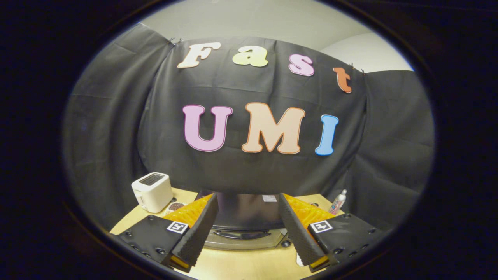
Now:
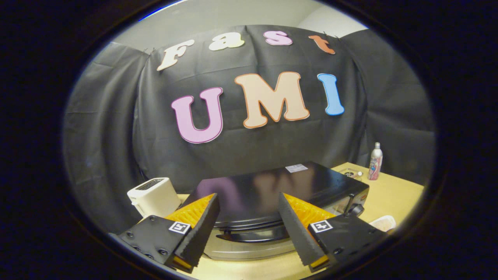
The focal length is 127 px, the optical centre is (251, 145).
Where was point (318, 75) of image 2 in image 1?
[322, 116]
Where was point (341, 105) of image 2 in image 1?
[332, 147]
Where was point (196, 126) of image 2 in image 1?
[201, 135]
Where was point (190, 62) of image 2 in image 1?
[210, 70]
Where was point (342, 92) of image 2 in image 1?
[338, 135]
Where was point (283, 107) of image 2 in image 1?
[279, 141]
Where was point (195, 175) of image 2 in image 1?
[189, 174]
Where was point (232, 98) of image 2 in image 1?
[239, 120]
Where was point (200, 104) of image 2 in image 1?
[210, 117]
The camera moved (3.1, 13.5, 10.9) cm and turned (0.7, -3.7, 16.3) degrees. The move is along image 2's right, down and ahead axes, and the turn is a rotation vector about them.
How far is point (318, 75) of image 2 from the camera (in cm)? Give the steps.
Match in image 1: (322, 116)
Lens distortion: too large to triangulate
Estimated depth ≈ 55.9 cm
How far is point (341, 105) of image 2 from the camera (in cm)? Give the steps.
Match in image 1: (332, 147)
Lens distortion: too large to triangulate
Estimated depth ≈ 59.6 cm
